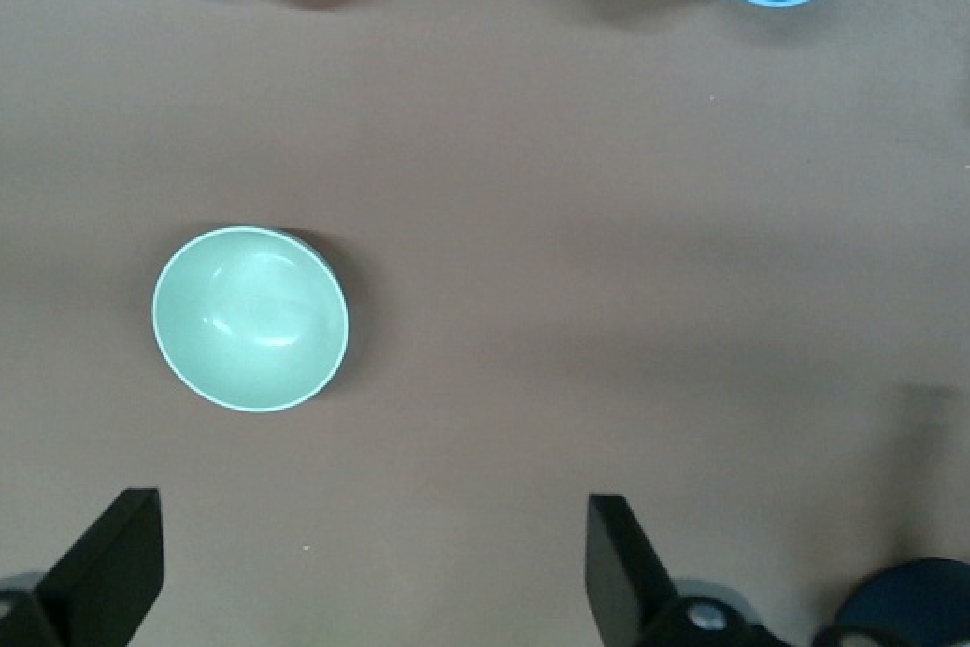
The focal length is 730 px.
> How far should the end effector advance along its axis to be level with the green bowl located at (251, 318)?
0.380 meters.
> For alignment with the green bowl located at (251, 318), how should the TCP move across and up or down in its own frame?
0.119 meters to the left, 0.039 meters down.
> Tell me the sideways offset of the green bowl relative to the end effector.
0.119 meters to the left.
